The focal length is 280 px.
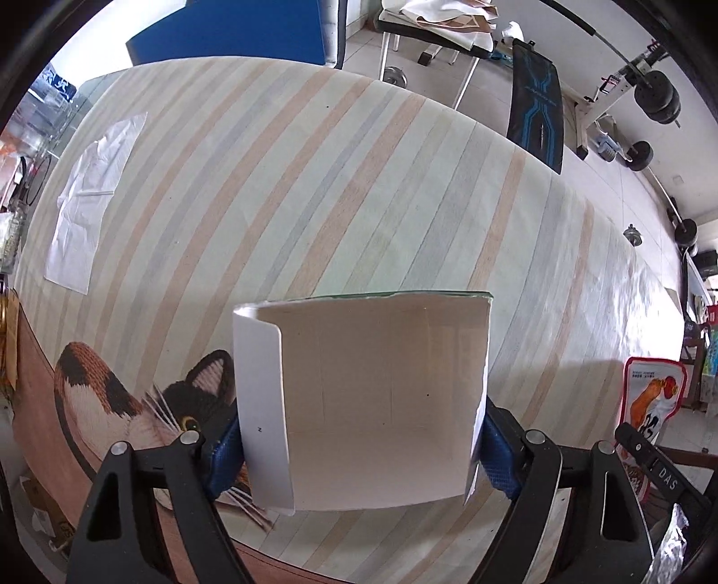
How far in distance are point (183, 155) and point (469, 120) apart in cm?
29.5

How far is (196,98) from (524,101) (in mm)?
1371

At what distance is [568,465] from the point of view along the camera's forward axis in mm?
56

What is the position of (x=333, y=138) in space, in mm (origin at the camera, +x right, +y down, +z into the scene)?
(-25, -148, 213)

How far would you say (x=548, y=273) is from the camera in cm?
21.0

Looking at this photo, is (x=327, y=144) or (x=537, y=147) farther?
(x=537, y=147)

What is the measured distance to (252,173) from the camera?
8.24 inches

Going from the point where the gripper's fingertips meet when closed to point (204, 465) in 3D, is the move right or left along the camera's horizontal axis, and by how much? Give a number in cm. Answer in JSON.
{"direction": "left", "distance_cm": 4.6}

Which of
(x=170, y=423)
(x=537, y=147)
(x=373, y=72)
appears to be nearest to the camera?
(x=170, y=423)

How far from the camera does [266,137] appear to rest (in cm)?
21.2

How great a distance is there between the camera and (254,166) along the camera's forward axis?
0.210m

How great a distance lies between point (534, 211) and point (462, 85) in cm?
114.5

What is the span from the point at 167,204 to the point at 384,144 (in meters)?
0.214

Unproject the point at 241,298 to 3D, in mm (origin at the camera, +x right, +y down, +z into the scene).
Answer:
(-94, -5, 202)

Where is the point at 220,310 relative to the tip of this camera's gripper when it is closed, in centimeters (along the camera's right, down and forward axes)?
(-11.3, -3.0, 7.0)

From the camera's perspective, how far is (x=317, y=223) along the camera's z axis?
0.680ft

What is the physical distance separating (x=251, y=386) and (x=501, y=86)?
1.836 metres

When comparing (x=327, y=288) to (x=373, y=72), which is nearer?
(x=327, y=288)

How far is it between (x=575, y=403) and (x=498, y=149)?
265 millimetres

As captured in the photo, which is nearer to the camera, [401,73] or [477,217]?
[477,217]

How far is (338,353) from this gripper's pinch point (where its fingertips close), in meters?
0.020

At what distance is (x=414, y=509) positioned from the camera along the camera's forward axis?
0.624ft

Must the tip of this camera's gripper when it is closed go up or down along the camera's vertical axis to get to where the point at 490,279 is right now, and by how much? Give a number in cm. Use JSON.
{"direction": "up", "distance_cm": 5.5}

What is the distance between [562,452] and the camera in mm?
61

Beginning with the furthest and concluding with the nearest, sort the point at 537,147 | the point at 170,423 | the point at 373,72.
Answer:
the point at 373,72
the point at 537,147
the point at 170,423

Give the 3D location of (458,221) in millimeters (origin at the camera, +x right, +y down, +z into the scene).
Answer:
(81, -69, 211)

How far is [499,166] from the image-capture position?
216 millimetres
